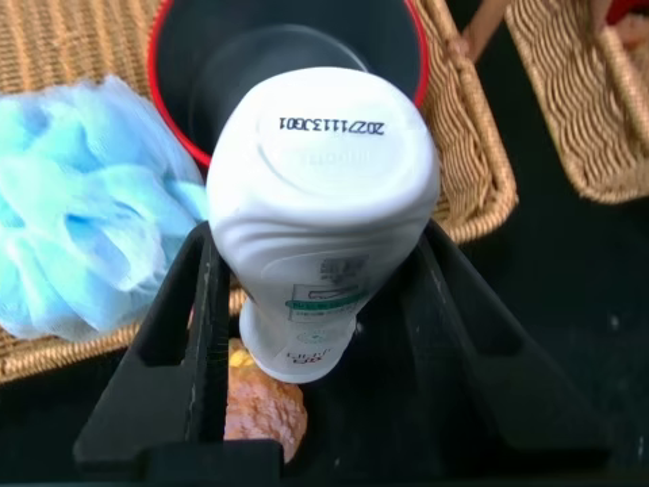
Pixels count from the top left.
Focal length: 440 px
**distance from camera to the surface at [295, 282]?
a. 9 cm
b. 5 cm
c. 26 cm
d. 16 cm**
a

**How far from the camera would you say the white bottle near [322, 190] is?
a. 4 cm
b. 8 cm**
b

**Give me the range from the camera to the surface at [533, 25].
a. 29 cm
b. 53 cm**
a

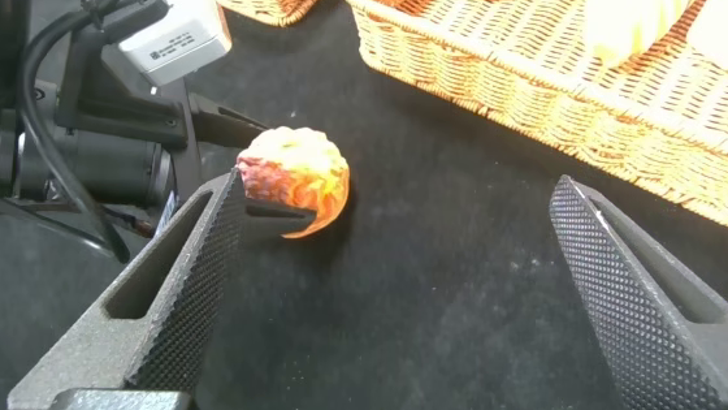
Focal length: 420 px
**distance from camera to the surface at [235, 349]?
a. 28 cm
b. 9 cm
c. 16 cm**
a

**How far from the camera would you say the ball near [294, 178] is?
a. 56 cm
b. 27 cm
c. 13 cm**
b

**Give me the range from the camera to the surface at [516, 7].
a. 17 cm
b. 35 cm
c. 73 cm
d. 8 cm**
b

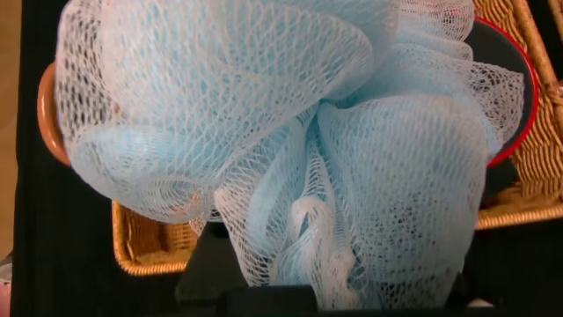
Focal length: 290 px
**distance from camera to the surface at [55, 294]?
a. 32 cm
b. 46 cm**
a

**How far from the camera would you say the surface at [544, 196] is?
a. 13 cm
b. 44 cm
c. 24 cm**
c

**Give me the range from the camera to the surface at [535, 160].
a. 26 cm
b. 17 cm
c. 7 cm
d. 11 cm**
a

